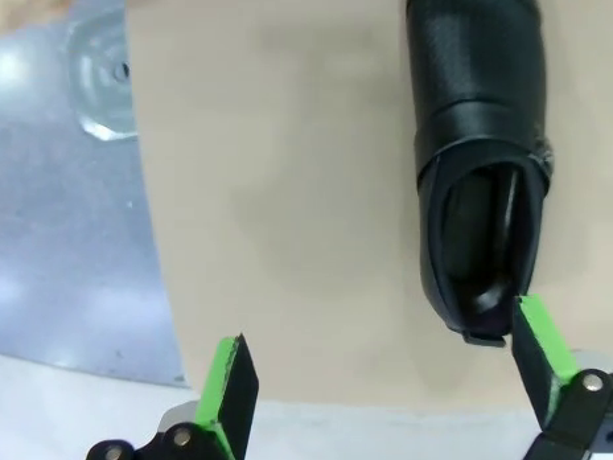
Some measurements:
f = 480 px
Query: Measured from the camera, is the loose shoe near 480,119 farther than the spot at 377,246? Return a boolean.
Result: false
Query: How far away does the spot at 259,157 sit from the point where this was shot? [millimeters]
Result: 338
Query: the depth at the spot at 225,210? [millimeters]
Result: 358
